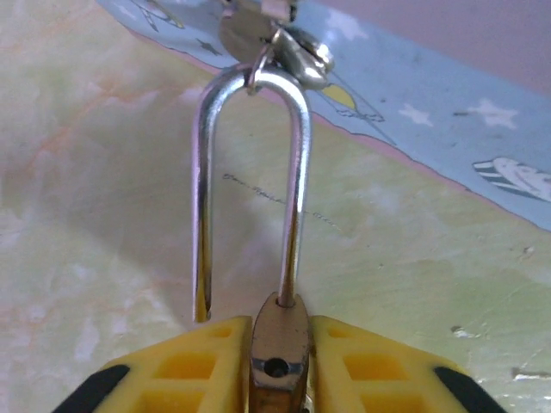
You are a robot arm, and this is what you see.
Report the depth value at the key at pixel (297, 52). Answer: The camera is 57 millimetres from the key at pixel (297, 52).
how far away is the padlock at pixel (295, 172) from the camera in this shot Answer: I'd say 73 millimetres.
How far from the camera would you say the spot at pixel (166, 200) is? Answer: Its depth is about 112 millimetres.
